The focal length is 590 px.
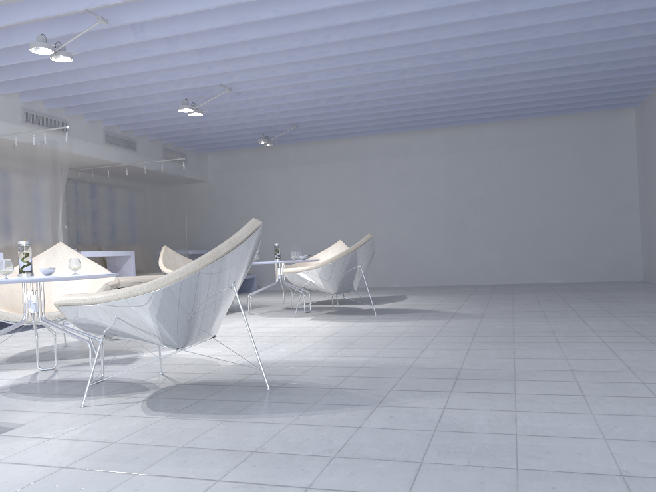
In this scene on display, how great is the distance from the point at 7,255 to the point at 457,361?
16.7ft

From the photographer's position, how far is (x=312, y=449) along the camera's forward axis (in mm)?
1766

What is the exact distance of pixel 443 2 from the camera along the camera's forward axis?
4.56 m

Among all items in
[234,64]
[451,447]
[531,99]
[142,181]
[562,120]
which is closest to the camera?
[451,447]

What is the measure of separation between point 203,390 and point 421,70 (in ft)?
15.7

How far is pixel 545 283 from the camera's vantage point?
8.88 metres

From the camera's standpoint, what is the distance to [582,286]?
7.88 m

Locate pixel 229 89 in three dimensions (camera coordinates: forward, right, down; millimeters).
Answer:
(6432, -1077, -1708)

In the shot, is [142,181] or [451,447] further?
[142,181]

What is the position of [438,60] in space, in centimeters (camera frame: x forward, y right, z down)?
(595, 111, -187)

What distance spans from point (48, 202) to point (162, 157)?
3.53 metres

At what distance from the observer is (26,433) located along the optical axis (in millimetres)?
2072

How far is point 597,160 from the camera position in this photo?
8818 millimetres

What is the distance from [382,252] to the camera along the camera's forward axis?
32.1ft

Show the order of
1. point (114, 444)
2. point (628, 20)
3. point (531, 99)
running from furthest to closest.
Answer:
point (531, 99)
point (628, 20)
point (114, 444)

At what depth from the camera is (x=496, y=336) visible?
3.84 meters

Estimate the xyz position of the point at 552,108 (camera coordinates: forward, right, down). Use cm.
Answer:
(826, 313, -193)

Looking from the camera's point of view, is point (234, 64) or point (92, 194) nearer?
point (234, 64)

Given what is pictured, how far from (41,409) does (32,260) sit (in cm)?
198

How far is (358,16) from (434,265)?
5.45 metres

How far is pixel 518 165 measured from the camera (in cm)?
915

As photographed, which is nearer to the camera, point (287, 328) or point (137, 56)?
point (287, 328)

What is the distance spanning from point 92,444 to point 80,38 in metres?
4.29
